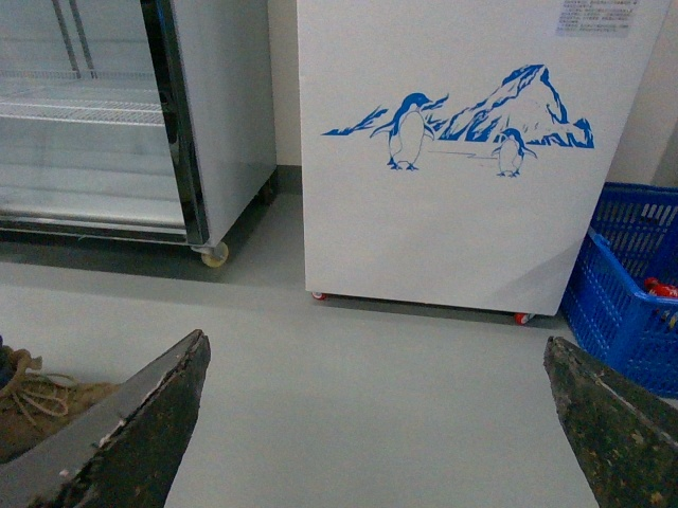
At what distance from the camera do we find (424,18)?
616 millimetres

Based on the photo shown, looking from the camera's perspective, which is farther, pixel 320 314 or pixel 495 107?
pixel 320 314

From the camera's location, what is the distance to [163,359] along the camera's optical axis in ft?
0.280

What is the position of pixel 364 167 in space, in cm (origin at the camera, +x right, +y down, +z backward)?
(4.6, -16.3, -74.4)

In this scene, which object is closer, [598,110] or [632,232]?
[598,110]

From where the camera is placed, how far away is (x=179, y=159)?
791 millimetres

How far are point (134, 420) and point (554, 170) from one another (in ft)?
2.495

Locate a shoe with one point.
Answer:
[33,401]

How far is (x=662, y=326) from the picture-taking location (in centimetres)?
68.6

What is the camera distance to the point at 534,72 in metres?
0.626

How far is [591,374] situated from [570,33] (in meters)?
0.681

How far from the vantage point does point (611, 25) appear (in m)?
0.587

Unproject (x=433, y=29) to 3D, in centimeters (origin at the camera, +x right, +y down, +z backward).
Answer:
(14.1, -34.2, -62.0)

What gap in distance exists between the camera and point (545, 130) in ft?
2.184

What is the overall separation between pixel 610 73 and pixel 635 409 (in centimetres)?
70.8

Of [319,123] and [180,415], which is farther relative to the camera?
[319,123]

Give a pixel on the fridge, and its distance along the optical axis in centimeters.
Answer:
[466, 159], 70.9 centimeters

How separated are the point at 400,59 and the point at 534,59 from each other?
0.196 m

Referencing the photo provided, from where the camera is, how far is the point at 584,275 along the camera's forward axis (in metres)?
0.821
